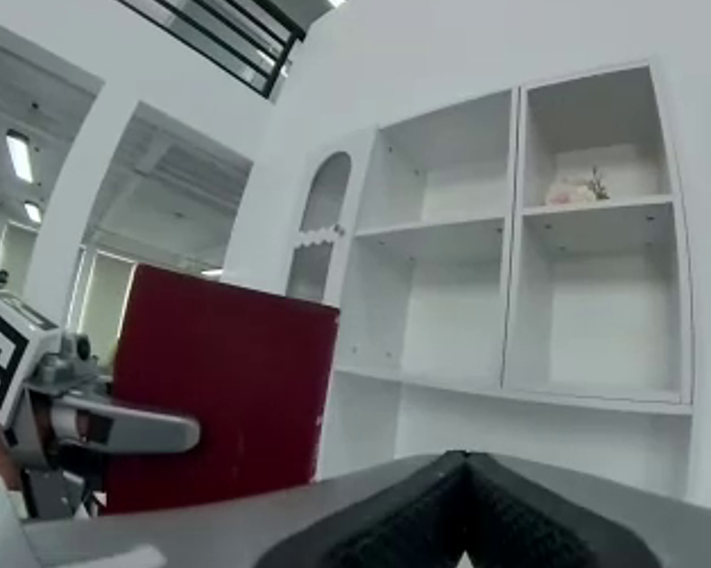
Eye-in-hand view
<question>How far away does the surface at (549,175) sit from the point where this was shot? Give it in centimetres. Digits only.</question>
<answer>67.0</answer>
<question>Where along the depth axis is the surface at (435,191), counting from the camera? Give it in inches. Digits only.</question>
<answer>39.3</answer>
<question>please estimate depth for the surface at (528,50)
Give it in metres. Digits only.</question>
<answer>0.871</answer>
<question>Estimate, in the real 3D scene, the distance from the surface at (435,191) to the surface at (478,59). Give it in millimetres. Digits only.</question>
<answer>524</answer>
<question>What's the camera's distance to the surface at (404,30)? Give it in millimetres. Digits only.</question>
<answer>1412</answer>
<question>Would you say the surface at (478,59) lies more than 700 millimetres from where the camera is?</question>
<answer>Yes</answer>
